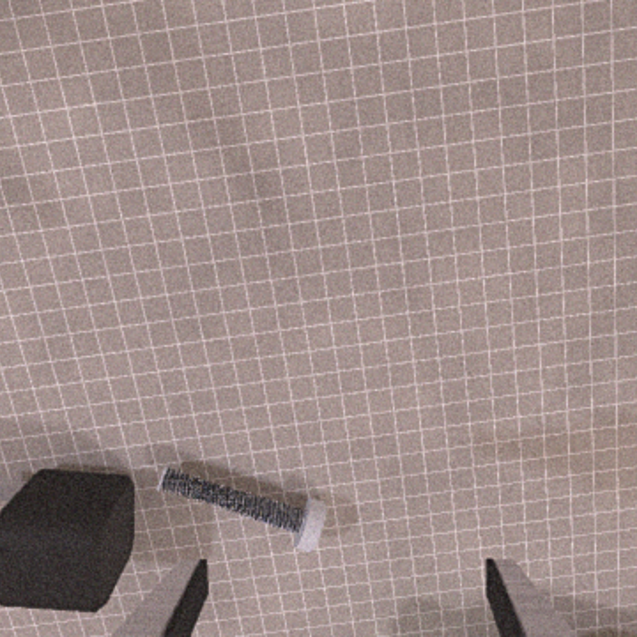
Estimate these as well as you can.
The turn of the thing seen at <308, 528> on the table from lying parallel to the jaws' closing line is 22 degrees.
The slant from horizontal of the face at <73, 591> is 0 degrees.
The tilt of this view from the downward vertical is 16 degrees.
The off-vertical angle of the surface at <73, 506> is 3 degrees.
